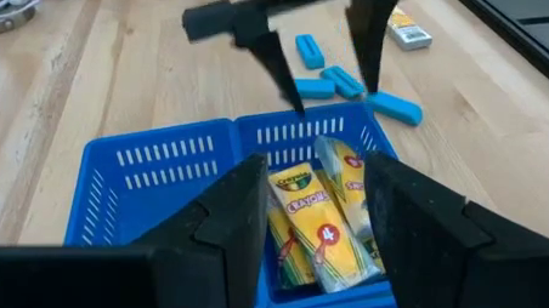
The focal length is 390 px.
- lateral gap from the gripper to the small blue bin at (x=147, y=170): Left by 11.8 cm
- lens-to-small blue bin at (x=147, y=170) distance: 32.4 cm
